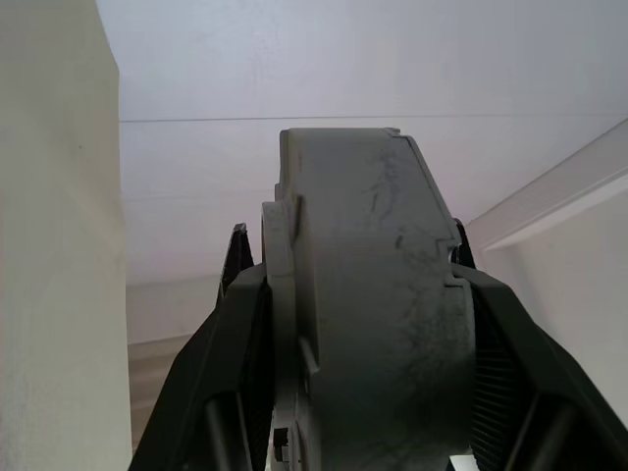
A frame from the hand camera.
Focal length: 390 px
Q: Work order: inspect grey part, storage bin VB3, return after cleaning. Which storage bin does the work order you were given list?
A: VB3
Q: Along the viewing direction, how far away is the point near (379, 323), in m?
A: 0.071 m
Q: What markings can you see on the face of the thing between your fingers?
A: It has dark, irregular smudges and scuffs, mostly toward its right side.
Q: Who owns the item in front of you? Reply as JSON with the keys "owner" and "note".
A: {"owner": null, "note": "The photo can't show who owns it."}
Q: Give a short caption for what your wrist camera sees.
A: Grey object between black gripper fingers
